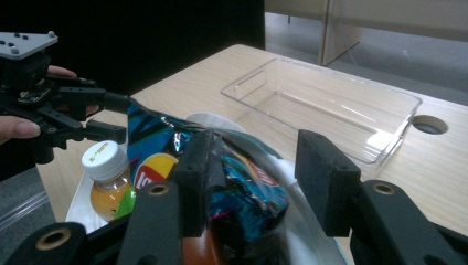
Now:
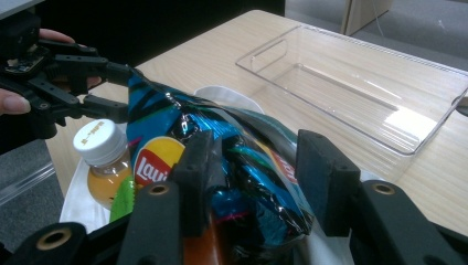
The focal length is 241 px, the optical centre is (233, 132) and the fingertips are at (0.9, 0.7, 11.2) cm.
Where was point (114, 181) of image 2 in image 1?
[115, 196]
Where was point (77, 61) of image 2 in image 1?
[79, 92]
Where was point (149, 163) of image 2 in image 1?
[147, 177]
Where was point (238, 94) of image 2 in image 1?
[224, 119]
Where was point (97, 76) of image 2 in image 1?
[95, 105]
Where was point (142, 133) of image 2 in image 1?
[141, 151]
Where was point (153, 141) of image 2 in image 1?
[151, 158]
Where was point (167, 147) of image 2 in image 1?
[162, 162]
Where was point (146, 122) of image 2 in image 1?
[144, 142]
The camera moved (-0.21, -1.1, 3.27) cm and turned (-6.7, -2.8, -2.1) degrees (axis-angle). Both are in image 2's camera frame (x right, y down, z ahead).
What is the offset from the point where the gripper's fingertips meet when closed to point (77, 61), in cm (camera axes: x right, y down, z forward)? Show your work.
In image 1: (79, 92)
Lens distortion: small
With the camera's turn undone = (79, 92) rotated by (6.7, 2.8, 2.1) degrees = (93, 59)
Disparity in x = 93 - 77 = 16 px
Pixels from centre = 93 - 233 = -140 px
Depth = (focal length × move right - pixels from centre × move ahead) / disparity = (241 × (-0.21) - (-140) × 3.27) / 16 = (-50.61 - (-457.8)) / 16 = 407.19 / 16 = 25.4 cm
Right of the camera ≈ -16.6 cm
Down from the camera ≈ -7.6 cm
From the fingertips = (right, down, depth) - fingertips = (-16.6, -7.6, 25.4) - (0.9, 0.7, 11.2) = (-17.5, -8.3, 14.2) cm
Is that point where the fingertips would close? no
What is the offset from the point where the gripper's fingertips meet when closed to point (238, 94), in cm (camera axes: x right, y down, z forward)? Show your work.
In image 1: (224, 119)
Lens distortion: small
With the camera's turn undone = (224, 119) rotated by (6.7, 2.8, 2.1) degrees = (237, 90)
Disparity in y = 90 - 94 = -4 px, too small to triangulate
Depth by eye ≈ 34.3 cm
Right of the camera = (x - centre x) × depth / focal length = (238 - 233) × 34.3 / 241 = 0.7 cm
Down from the camera = (y - centre y) × depth / focal length = (94 - 132) × 34.3 / 241 = -5.4 cm
From the fingertips = (right, down, depth) - fingertips = (0.7, -5.4, 34.3) - (0.9, 0.7, 11.2) = (-0.2, -6.1, 23.1) cm
Is that point where the fingertips would close? no
